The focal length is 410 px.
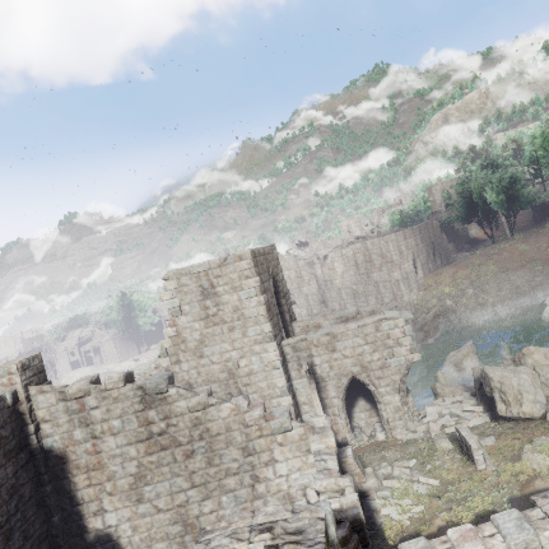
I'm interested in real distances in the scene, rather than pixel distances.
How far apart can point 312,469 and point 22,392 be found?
966 centimetres

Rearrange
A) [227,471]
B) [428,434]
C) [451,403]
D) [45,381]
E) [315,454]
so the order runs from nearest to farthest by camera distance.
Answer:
[315,454] → [227,471] → [45,381] → [428,434] → [451,403]

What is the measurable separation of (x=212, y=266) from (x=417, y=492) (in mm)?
11609

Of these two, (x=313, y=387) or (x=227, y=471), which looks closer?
(x=227, y=471)

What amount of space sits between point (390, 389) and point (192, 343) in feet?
30.2

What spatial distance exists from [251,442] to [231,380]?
5103 millimetres

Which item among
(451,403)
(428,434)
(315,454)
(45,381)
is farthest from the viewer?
(451,403)

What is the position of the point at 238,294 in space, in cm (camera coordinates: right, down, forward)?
(-150, 87, 1835)

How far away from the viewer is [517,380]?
15611 mm

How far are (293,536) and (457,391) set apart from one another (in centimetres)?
1878

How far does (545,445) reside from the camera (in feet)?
41.8

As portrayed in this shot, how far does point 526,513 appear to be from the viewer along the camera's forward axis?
9377 millimetres

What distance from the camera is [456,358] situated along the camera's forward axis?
27.5 meters

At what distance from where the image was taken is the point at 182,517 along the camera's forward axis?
46.6 ft

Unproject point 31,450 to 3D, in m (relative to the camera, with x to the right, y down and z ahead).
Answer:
(-7.62, 5.52, 14.07)

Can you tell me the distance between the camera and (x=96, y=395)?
556 inches

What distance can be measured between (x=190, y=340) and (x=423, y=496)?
36.5 feet

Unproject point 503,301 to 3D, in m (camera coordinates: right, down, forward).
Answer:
(21.76, 2.53, 37.07)

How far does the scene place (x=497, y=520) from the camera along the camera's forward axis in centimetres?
935

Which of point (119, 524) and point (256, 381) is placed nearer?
point (119, 524)

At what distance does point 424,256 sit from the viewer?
49.3m

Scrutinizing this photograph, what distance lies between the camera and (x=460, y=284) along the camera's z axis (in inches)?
1695

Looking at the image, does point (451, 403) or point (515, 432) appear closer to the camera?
point (515, 432)
